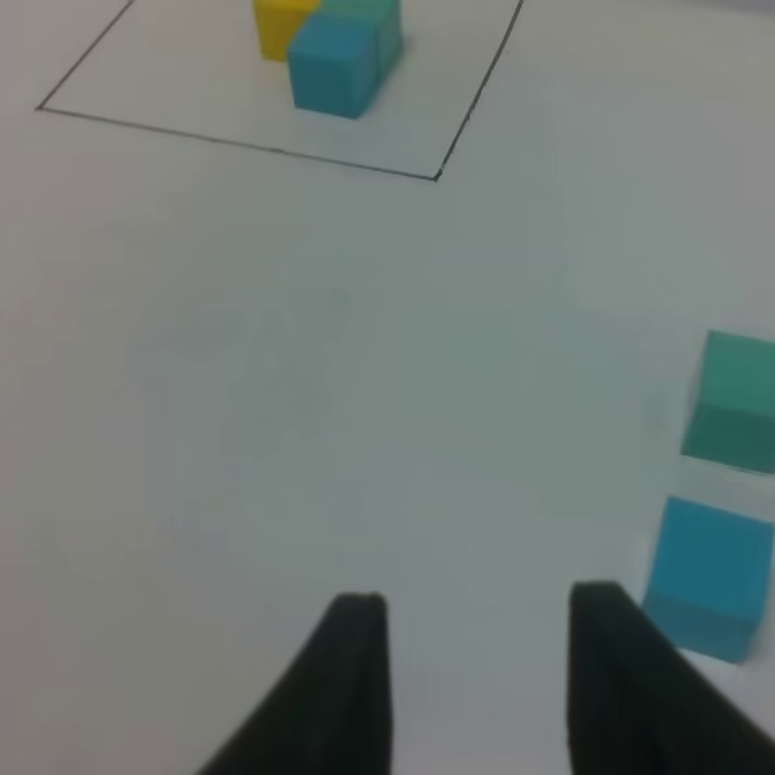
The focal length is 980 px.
- Hey, how wide's the sky-blue cube located at 712,565? Reply in plain English.
- Something like 3.8 cm.
